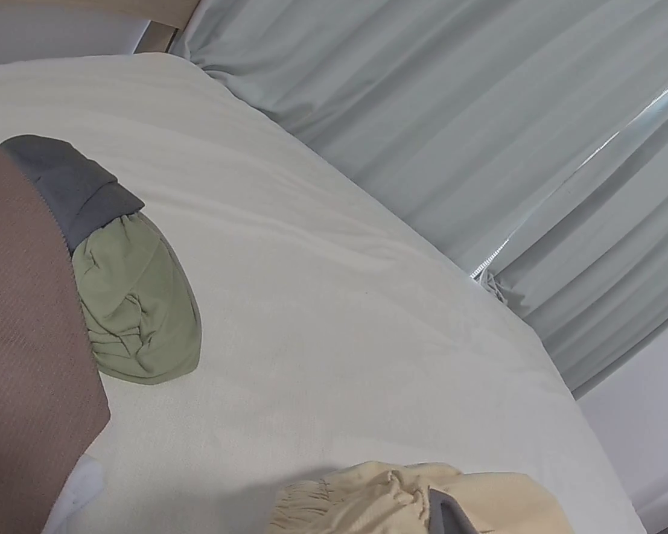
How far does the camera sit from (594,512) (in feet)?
1.19

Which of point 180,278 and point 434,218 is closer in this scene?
point 180,278

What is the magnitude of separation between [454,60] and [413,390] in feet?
3.45

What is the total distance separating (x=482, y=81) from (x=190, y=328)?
3.757 feet

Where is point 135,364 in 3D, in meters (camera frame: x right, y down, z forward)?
(-0.139, 0.059, 0.198)

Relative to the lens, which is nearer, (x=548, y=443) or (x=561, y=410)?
(x=548, y=443)

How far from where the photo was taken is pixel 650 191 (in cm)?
95.3

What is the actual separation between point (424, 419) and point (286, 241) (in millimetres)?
313

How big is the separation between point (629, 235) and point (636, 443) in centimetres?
129.9

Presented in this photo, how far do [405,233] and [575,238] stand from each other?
79.7 cm

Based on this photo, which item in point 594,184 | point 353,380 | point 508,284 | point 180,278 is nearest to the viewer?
point 180,278

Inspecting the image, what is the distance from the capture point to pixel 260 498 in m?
0.18

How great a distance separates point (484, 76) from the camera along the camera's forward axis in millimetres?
928

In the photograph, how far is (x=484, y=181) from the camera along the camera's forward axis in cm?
110.8

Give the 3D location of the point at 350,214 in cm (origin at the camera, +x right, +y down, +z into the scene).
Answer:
(3.8, -12.9, 78.3)

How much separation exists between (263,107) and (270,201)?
648 millimetres

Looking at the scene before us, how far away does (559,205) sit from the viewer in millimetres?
1093

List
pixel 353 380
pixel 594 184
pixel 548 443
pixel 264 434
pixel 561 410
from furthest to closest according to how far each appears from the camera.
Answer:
pixel 594 184
pixel 561 410
pixel 548 443
pixel 353 380
pixel 264 434

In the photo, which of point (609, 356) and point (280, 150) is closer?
point (280, 150)

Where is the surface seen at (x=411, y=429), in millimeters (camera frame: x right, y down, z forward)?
(82, 181, 311)

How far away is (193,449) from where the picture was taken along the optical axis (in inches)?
7.22

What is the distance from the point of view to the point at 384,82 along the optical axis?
3.319 ft

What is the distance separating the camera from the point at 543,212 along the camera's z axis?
1124 millimetres
